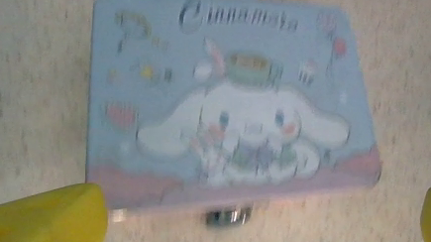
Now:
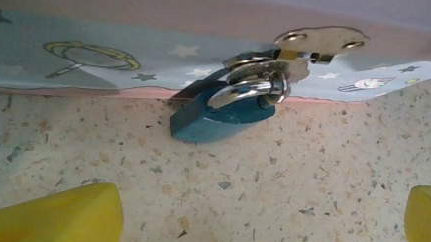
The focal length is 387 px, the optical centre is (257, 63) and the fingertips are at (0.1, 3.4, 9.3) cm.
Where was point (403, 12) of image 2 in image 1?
[280, 194]
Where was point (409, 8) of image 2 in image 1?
[283, 192]
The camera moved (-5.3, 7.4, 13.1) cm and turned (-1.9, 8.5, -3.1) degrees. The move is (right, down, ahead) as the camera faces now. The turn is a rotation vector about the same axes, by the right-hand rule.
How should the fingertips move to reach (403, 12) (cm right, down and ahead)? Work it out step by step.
Same point in image 1: (280, 194)
Lens distortion: small
With the camera's turn undone = (280, 194) rotated by (1.9, -8.5, 3.1) degrees = (216, 180)
Parallax in x = 216 - 403 = -187 px
Pixels from centre = 216 - 257 = -41 px
Depth = (focal length * move right - pixels from centre * move ahead) / parallax = (387 * (-5.3) - (-41) * 13.1) / (-187) = (-2051.1 - (-537.1)) / (-187) = -1514 / (-187) = 8.1 cm
Right of the camera = (x - centre x) * depth / focal length = (403 - 257) * 8.1 / 387 = 3.1 cm
Down from the camera = (y - centre y) * depth / focal length = (12 - 63) * 8.1 / 387 = -1.1 cm
From the fingertips = (right, down, depth) - fingertips = (3.1, -1.1, 8.1) - (0.1, 3.4, 9.3) = (3.0, -4.5, -1.2) cm
Is that point where the fingertips would close? no
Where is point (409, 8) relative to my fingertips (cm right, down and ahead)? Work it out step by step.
Same point in image 1: (283, 192)
Lens distortion: small
With the camera's turn undone = (283, 192) rotated by (1.9, -8.5, 3.1) degrees = (219, 178)
Parallax in x = 219 - 409 = -190 px
Pixels from centre = 219 - 257 = -38 px
Depth = (focal length * move right - pixels from centre * move ahead) / parallax = (387 * (-5.3) - (-38) * 13.1) / (-190) = (-2051.1 - (-497.8)) / (-190) = -1553.3 / (-190) = 8.2 cm
Right of the camera = (x - centre x) * depth / focal length = (409 - 257) * 8.2 / 387 = 3.2 cm
Down from the camera = (y - centre y) * depth / focal length = (8 - 63) * 8.2 / 387 = -1.2 cm
From the fingertips = (right, down, depth) - fingertips = (3.2, -1.2, 8.2) - (0.1, 3.4, 9.3) = (3.1, -4.6, -1.1) cm
Is that point where the fingertips would close? no
